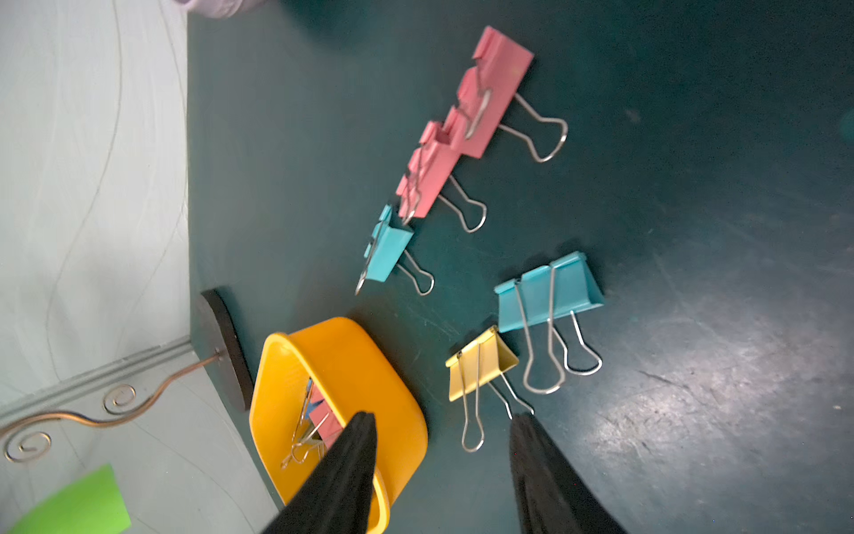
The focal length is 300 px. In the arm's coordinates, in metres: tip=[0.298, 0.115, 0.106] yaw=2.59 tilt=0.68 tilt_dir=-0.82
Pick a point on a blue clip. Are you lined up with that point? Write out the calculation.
Blue clip: pixel (556, 292)
Spot straight below the gripper: (532, 326)
Gap right in the picture ~ 0.009 m
Gap up in the picture ~ 0.020 m
Picture right, in the arm's axes = (cos(yaw), sin(yaw)) = (cos(2.59), sin(2.59)) = (-0.852, 0.524)
Picture up, in the arm's axes = (-sin(yaw), cos(yaw)) = (-0.524, -0.852)
Move = gap right * picture right + gap up * picture up = 0.009 * (-0.852, 0.524) + 0.020 * (-0.524, -0.852) = (-0.018, -0.012) m
Goal = tip + move = (0.298, 0.115) + (-0.018, -0.012) = (0.280, 0.103) m
Distance to move = sqrt((-0.018)**2 + (-0.012)**2) = 0.022 m
Lined up (within 0.02 m)? 0.022 >= 0.02, so no
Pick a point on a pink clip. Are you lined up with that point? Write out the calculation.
Pink clip: pixel (485, 95)
Spot straight below the gripper: (532, 326)
Gap right in the picture ~ -0.035 m
Gap up in the picture ~ 0.106 m
Picture right, in the arm's axes = (cos(yaw), sin(yaw)) = (cos(2.59), sin(2.59)) = (-0.852, 0.524)
Picture up, in the arm's axes = (-sin(yaw), cos(yaw)) = (-0.524, -0.852)
Move = gap right * picture right + gap up * picture up = -0.035 * (-0.852, 0.524) + 0.106 * (-0.524, -0.852) = (-0.026, -0.109) m
Goal = tip + move = (0.298, 0.115) + (-0.026, -0.109) = (0.272, 0.006) m
Distance to move = sqrt((-0.026)**2 + (-0.109)**2) = 0.112 m
Lined up (within 0.02 m)? 0.112 >= 0.02, so no
